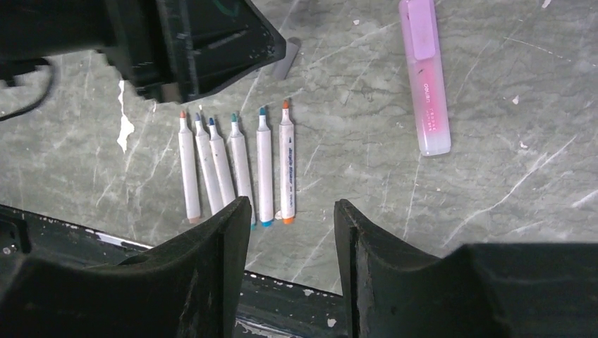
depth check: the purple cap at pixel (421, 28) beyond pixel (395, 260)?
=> Yes
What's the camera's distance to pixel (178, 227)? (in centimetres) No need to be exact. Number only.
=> 33
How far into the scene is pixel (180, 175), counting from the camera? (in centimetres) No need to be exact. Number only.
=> 31
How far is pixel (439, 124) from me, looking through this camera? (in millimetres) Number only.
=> 230
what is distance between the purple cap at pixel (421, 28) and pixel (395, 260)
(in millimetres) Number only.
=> 194
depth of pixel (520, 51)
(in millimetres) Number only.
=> 219
